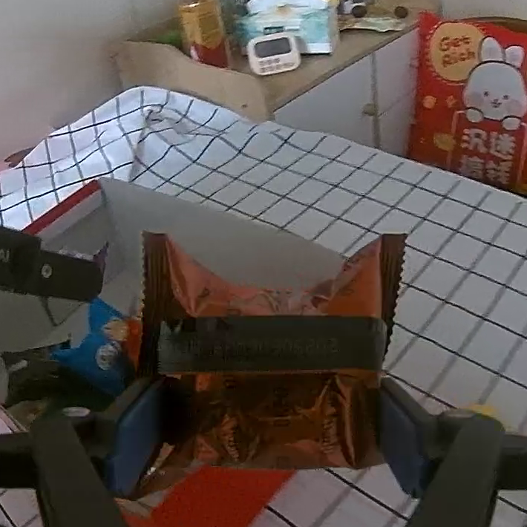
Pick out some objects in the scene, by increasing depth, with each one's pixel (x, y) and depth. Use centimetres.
blue snack packet: [101, 358]; 38.8 cm
white digital timer: [270, 54]; 81.1 cm

